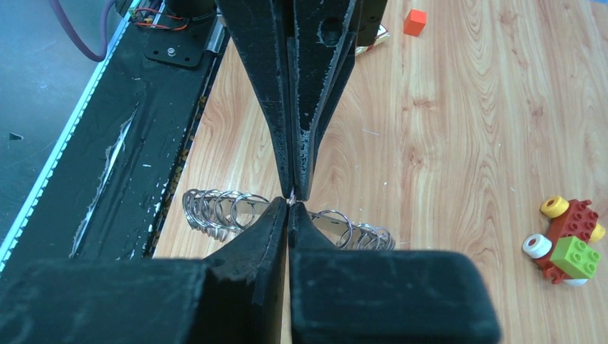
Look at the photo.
The depth at the cube at [414, 21] is 453 millimetres.
The range from the camera to the rail at [108, 143] is 343 millimetres.
Depth comparison of the spot at pixel [454, 46] and the toy at [566, 240]: the farther is the spot at pixel [454, 46].
Checking the spot at pixel [307, 196] against the spot at pixel [66, 252], the farther from the camera turns out to be the spot at pixel [66, 252].
